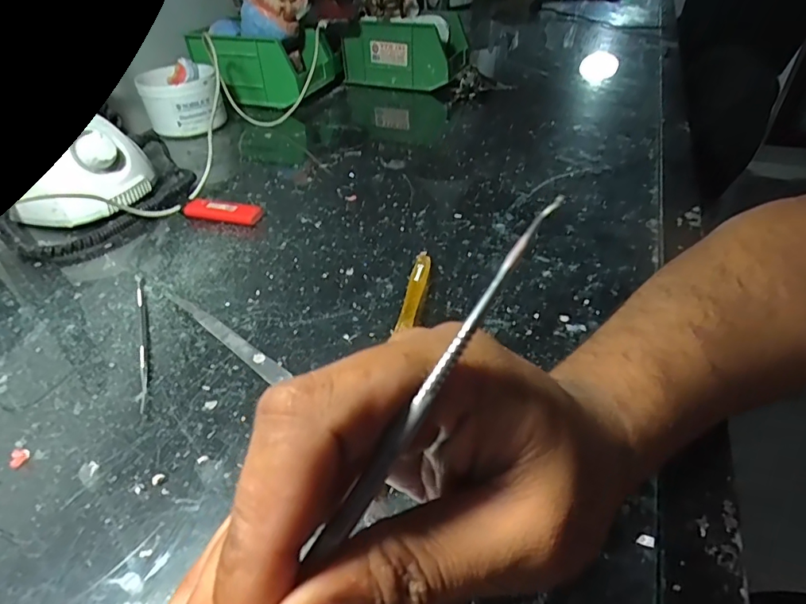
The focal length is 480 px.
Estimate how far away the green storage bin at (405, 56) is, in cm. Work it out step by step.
Opposite edges: (342, 58), (468, 49)
Physical size: about 19.5 cm
Apparent size = sqrt((468 - 342)^2 + (58 - 49)^2) = 126 px
Distance = focal length * physical size / apparent size = 480 * 19.5 / 126 = 74.3 cm
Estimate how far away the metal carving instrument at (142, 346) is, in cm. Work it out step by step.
Opposite edges: (141, 279), (144, 412)
Physical size: about 8.7 cm
Apparent size = sqrt((144 - 141)^2 + (412 - 279)^2) = 133 px
Distance = focal length * physical size / apparent size = 480 * 8.7 / 133 = 31.4 cm
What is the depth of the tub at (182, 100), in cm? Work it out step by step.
Opposite edges: (138, 93), (215, 72)
Physical size: about 10.0 cm
Apparent size = sqrt((215 - 138)^2 + (93 - 72)^2) = 80 px
Distance = focal length * physical size / apparent size = 480 * 10.0 / 80 = 60.0 cm
